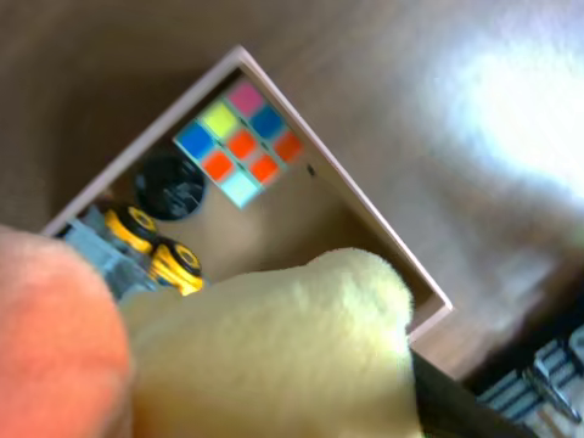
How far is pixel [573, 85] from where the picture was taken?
32.5 cm.
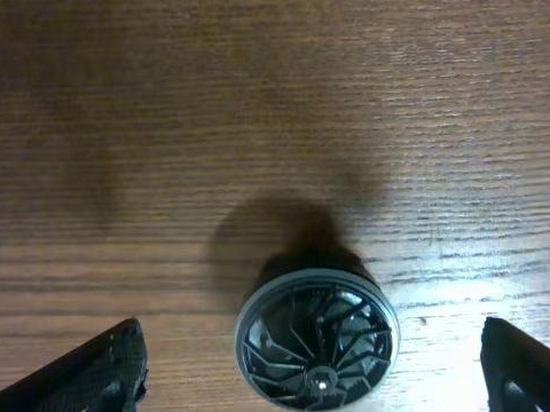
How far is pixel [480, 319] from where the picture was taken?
13.5 cm.
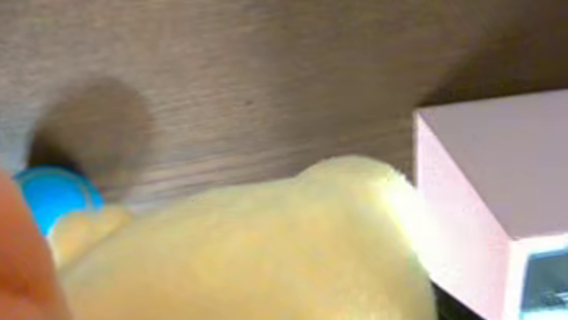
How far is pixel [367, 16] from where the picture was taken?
23.3 cm.
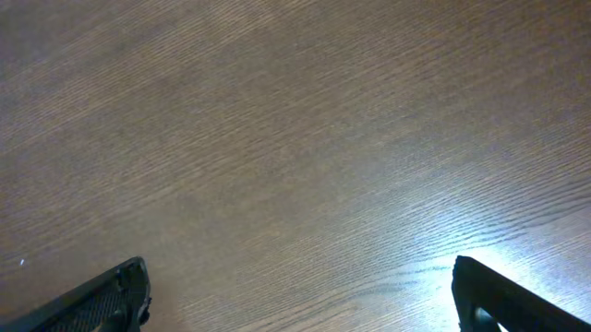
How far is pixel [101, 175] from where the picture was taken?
27.7 cm.
